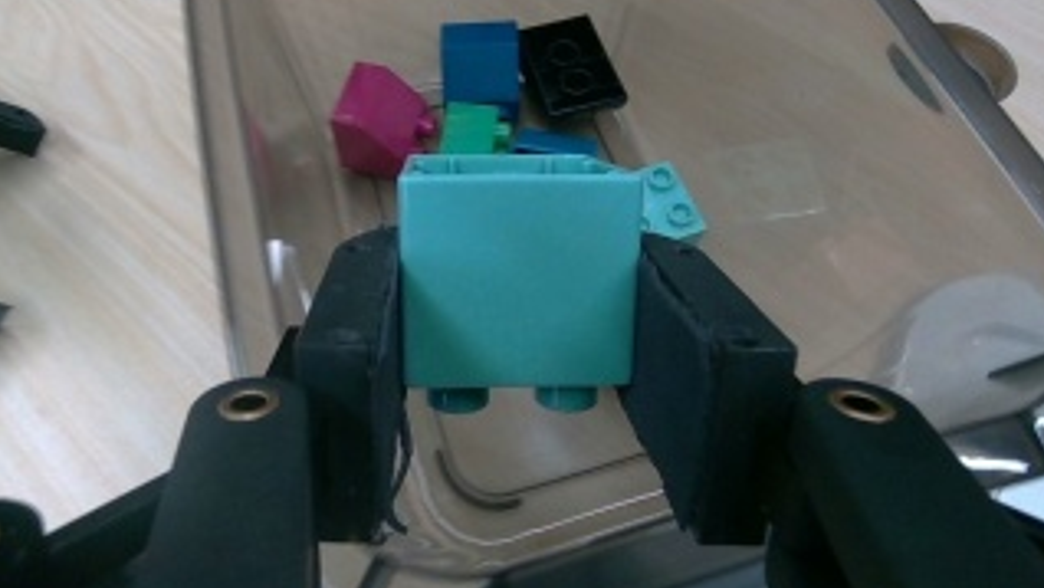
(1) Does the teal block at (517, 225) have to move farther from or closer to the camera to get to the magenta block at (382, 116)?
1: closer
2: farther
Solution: 2
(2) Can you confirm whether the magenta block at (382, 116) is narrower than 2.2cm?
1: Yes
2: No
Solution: 2
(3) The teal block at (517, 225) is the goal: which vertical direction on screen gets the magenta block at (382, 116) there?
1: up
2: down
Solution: 2
